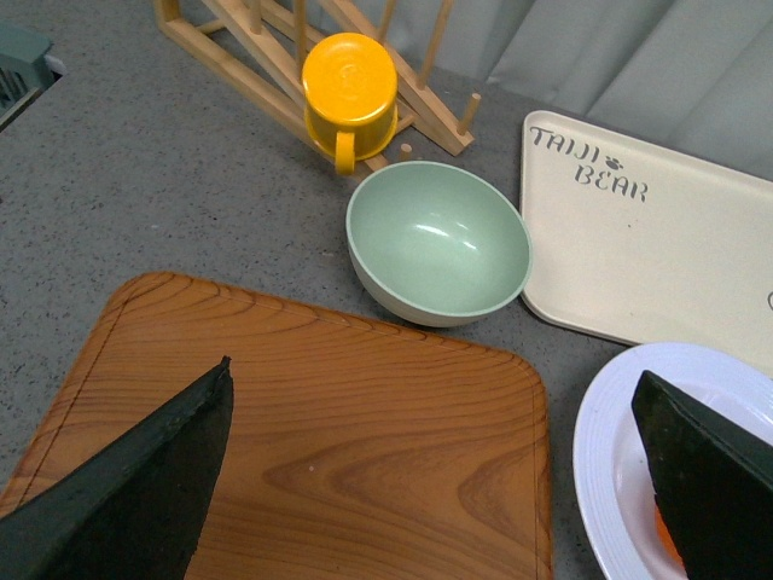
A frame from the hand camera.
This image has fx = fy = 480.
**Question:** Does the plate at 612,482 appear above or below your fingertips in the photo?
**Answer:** below

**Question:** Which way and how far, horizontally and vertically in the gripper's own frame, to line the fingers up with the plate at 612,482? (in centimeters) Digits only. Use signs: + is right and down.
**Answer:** [+13.2, +18.4]

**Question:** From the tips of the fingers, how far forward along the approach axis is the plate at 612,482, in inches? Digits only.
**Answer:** 4.8

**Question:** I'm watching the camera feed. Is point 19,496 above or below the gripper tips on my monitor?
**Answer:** below

